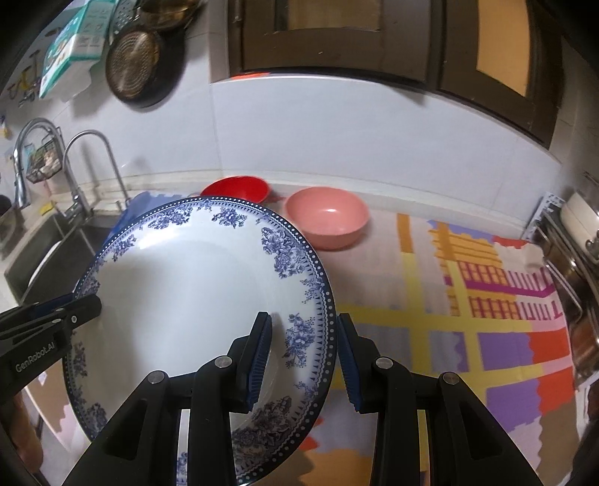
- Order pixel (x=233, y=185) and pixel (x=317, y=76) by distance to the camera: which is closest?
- Pixel (x=317, y=76)
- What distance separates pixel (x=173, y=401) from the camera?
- Approximately 62 millimeters
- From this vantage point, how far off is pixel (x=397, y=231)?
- Approximately 383 millimeters
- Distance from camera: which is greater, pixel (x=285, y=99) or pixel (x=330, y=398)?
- Pixel (x=285, y=99)
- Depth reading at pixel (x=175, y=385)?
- Approximately 66 millimeters
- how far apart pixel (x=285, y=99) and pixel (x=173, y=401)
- Approximately 403 millimeters
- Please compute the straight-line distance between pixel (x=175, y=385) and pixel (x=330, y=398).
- Approximately 182 millimeters
